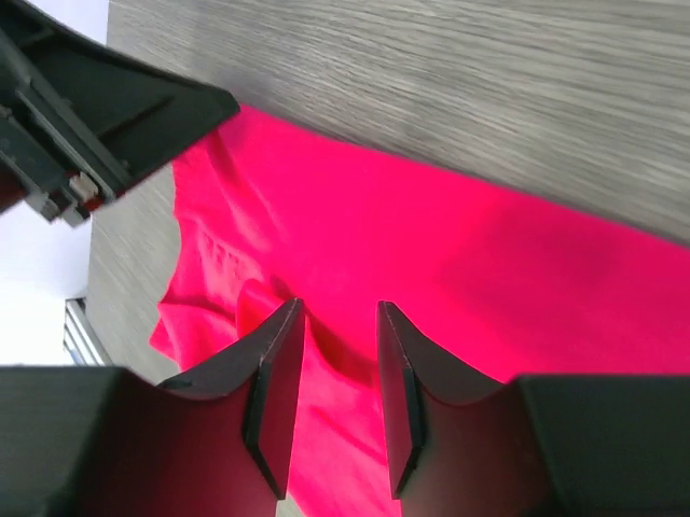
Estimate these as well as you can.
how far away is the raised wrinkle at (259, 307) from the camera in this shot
Maybe 24.5 cm.
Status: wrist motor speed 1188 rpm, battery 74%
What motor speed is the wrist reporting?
The wrist motor speed is reported as 1188 rpm.
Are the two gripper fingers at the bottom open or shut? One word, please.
Open
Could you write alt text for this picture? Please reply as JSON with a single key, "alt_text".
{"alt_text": "Two dark gripper fingers over a bright pinkish-red cloth on a grey wood-grain surface, with another dark mechanical part at the upper left."}
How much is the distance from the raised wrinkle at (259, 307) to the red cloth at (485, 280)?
13.2 cm
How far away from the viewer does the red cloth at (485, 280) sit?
Its depth is about 16.7 cm.
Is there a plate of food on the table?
No, there is no plate of food in view.
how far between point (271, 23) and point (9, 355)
Roughly 58.4 cm in a straight line.
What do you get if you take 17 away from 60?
It's 43
